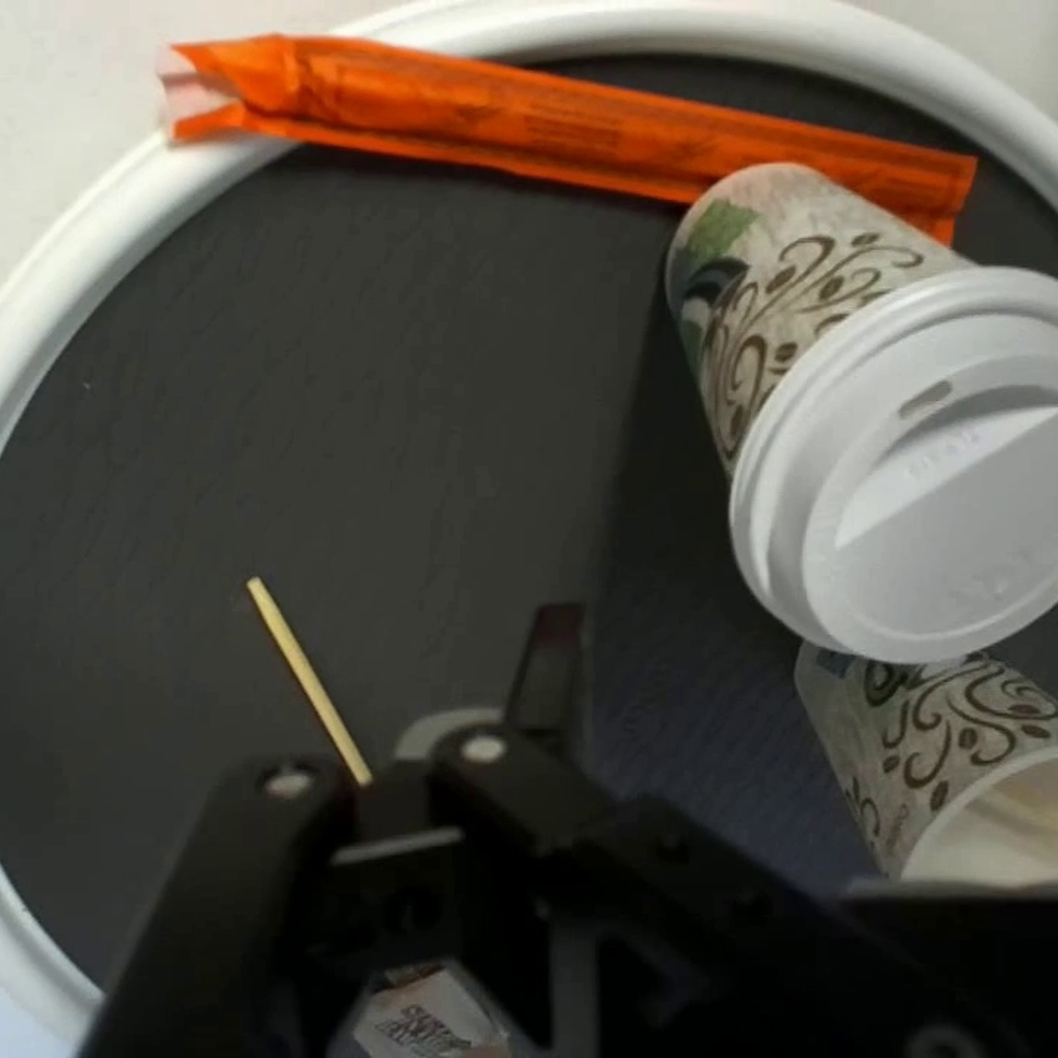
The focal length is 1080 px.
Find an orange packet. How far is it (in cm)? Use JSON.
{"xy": [375, 97], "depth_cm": 25.7}
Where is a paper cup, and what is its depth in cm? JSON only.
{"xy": [963, 754], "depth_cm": 30.0}
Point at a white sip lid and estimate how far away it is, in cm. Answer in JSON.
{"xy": [936, 460], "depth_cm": 21.0}
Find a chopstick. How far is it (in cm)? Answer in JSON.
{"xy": [257, 589], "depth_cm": 32.2}
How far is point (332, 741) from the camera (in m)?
0.354
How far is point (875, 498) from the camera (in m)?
0.211
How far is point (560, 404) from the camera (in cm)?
32.4
